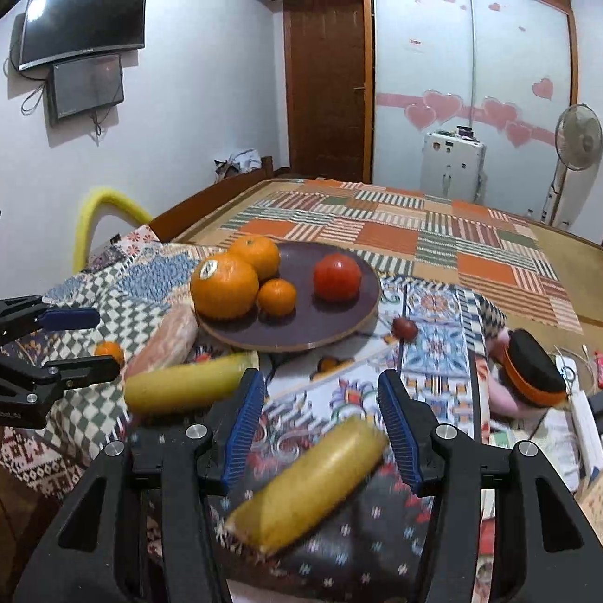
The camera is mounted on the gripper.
Does the red tomato at (336, 273) surpass 11 centimetres in width? True or false? -> false
